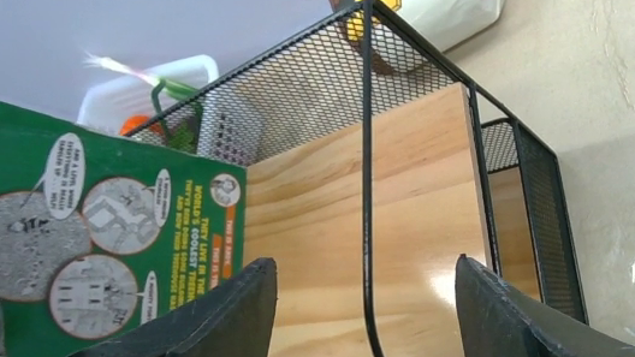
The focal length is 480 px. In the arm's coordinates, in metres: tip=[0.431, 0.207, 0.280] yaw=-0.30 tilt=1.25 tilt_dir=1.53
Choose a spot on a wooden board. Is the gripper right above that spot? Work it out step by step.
Wooden board: at (303, 203)
Spot straight below the gripper: (583, 312)
Gap right in the image ≈ -0.115 m
Gap up in the image ≈ 0.064 m
Image right, in the arm's axes = (cos(yaw), sin(yaw)) = (cos(-0.30), sin(-0.30)) = (0.955, -0.296)
Image up, in the arm's axes = (-sin(yaw), cos(yaw)) = (0.296, 0.955)
Move = gap right × image right + gap up × image up = -0.115 × (0.955, -0.296) + 0.064 × (0.296, 0.955) = (-0.091, 0.095) m
New position = tip + move = (0.431, 0.207) + (-0.091, 0.095) = (0.340, 0.302) m
Length of the move = √((-0.091)² + 0.095²) = 0.132 m
Lined up (within 0.02 m)? 0.132 ≥ 0.02, so no
